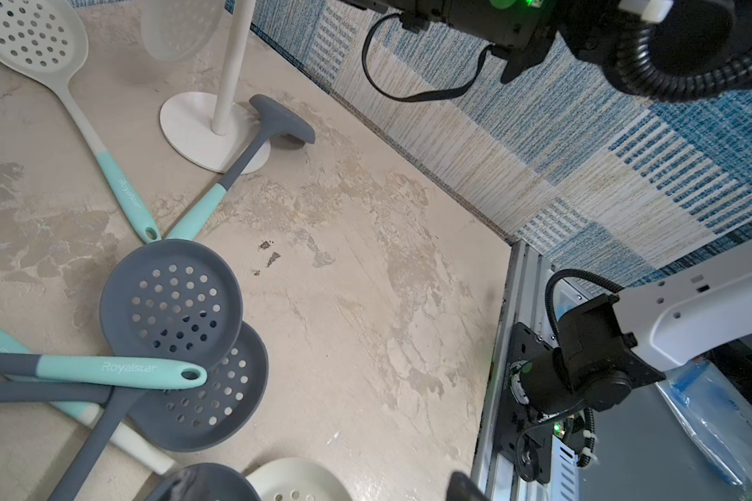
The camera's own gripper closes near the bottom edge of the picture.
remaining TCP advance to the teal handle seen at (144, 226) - 27 cm
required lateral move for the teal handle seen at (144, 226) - left
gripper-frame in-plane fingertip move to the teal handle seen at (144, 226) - 17 cm to the left and 3 cm down
